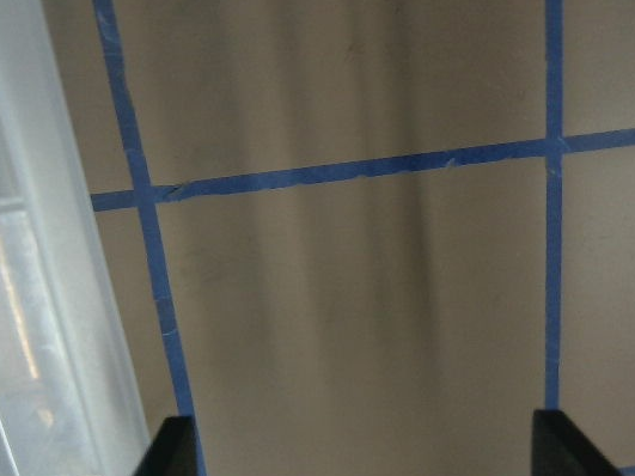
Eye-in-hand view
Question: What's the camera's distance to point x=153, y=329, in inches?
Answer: The camera sees point x=153, y=329 at a depth of 13.2 inches.

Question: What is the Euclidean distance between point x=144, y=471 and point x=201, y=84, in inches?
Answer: The vector from point x=144, y=471 to point x=201, y=84 has a length of 8.8 inches.

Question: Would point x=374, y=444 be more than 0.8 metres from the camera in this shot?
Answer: no

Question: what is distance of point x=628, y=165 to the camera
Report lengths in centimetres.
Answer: Seen from the camera, point x=628, y=165 lies at a depth of 33.1 centimetres.

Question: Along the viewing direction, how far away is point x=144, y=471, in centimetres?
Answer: Along the camera's viewing axis, point x=144, y=471 is 11.8 centimetres out.

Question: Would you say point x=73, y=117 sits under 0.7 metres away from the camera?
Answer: yes

